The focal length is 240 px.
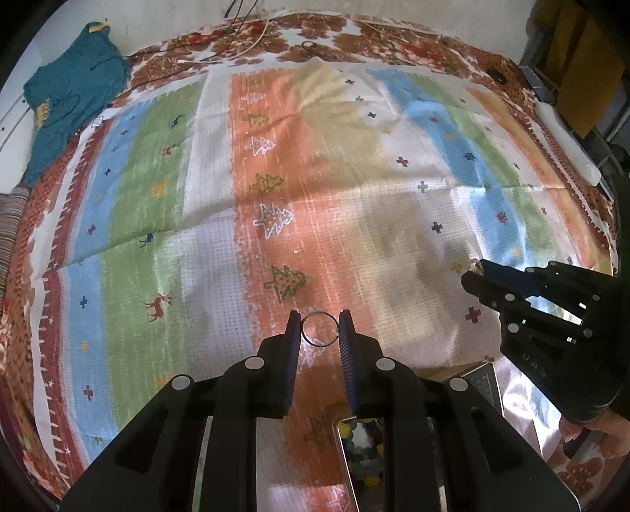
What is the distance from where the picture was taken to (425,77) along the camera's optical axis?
18.45 inches

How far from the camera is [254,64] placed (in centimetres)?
40.9

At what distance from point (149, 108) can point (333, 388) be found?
0.588 metres

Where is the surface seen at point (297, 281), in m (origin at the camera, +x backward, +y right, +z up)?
(-0.237, -0.021, -0.021)

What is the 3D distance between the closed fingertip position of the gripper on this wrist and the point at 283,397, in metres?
0.066

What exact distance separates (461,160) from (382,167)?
0.158m

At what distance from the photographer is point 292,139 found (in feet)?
1.021

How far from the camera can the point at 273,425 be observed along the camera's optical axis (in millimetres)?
173

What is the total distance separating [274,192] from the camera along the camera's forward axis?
273mm

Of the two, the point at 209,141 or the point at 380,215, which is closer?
the point at 380,215

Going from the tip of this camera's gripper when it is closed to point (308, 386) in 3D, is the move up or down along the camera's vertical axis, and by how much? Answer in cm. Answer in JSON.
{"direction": "down", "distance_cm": 7.9}

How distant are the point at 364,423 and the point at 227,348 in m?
0.141

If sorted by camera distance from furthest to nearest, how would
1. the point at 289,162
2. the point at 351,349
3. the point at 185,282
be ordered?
the point at 289,162 → the point at 185,282 → the point at 351,349

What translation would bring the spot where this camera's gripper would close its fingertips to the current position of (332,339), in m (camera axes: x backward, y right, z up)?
(-0.088, 0.013, -0.040)

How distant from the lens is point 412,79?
1.467 feet

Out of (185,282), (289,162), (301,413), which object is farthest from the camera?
(289,162)

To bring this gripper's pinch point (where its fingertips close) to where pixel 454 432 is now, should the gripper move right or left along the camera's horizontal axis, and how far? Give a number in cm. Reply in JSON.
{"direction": "right", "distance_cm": 3.8}

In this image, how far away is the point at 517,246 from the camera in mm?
279

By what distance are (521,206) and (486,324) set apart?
0.258 metres

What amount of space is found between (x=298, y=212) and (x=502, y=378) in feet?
0.990

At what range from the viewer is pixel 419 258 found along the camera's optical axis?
0.846ft

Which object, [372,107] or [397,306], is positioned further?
[372,107]

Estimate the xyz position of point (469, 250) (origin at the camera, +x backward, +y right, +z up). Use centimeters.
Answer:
(-26.2, 18.8, 1.2)

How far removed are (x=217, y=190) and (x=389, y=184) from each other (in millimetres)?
209

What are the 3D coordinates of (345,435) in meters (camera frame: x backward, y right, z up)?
(-0.159, 0.022, -0.143)

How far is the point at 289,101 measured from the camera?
1.147 ft

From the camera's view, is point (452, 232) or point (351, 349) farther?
point (452, 232)
